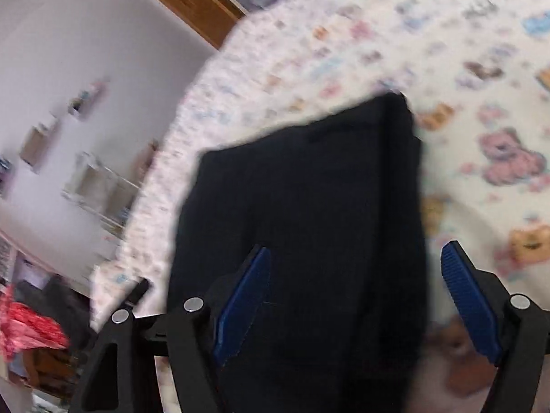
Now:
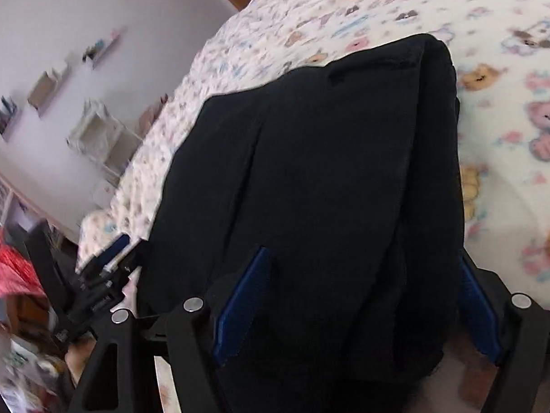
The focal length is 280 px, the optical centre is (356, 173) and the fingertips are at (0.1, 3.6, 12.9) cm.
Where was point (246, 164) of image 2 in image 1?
[245, 214]
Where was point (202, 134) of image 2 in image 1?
[203, 189]
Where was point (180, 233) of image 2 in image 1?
[190, 281]
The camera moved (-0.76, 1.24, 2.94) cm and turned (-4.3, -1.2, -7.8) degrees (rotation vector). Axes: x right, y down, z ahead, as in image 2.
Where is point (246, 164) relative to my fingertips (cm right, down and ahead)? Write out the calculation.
In image 1: (245, 214)
Lens distortion: too large to triangulate
Depth by eye ≈ 16.8 cm
Right of the camera ≈ -7.0 cm
Down from the camera ≈ -0.6 cm
From the fingertips = (right, down, depth) - fingertips = (-7.0, -0.6, 16.8) - (0.1, 3.6, 12.9) = (-7.1, -4.2, 3.9) cm
Between the fingers? no
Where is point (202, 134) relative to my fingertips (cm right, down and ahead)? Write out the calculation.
In image 1: (203, 189)
Lens distortion: too large to triangulate
Depth by eye ≈ 23.8 cm
Right of the camera ≈ -14.9 cm
Down from the camera ≈ -3.8 cm
From the fingertips = (right, down, depth) - fingertips = (-14.9, -3.8, 23.8) - (0.1, 3.6, 12.9) = (-15.0, -7.4, 10.9) cm
Between the fingers? no
